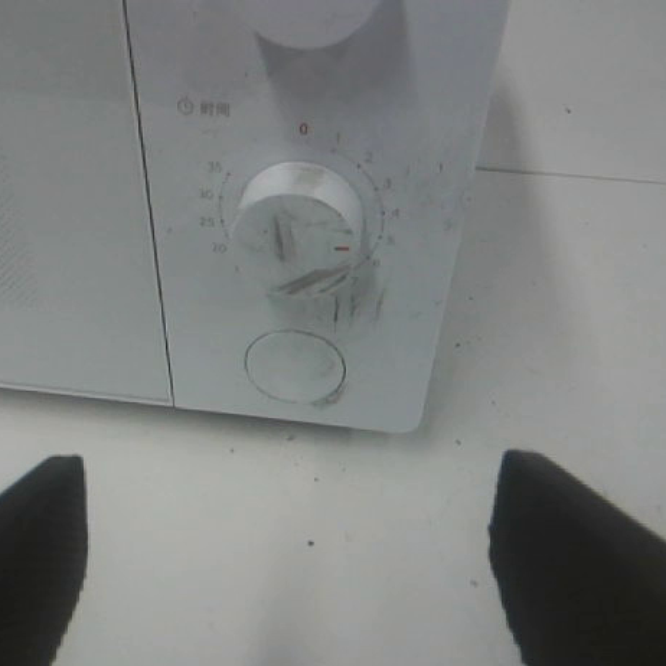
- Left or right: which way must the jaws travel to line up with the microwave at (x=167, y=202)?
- left
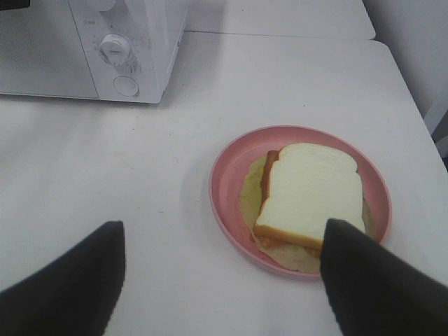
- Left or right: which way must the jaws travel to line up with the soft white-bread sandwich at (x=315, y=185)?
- right
